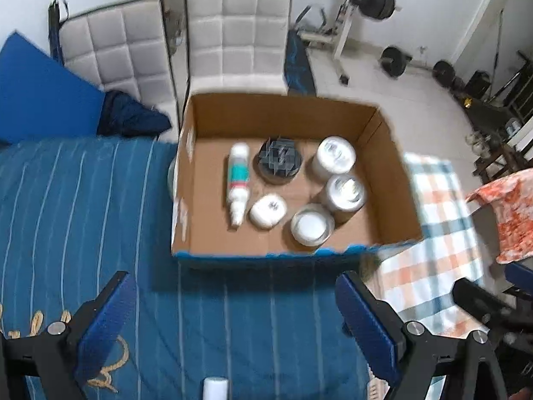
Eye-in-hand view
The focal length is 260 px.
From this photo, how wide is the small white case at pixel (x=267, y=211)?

approx. 6 centimeters

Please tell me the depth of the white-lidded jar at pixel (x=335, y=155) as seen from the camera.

approx. 42 centimeters

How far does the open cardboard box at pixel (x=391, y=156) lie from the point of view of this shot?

approx. 38 centimeters

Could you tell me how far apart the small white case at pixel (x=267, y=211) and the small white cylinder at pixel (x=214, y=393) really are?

approx. 28 centimeters

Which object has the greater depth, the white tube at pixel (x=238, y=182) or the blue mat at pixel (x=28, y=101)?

the blue mat

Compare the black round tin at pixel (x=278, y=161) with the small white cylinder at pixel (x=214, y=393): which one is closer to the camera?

the small white cylinder

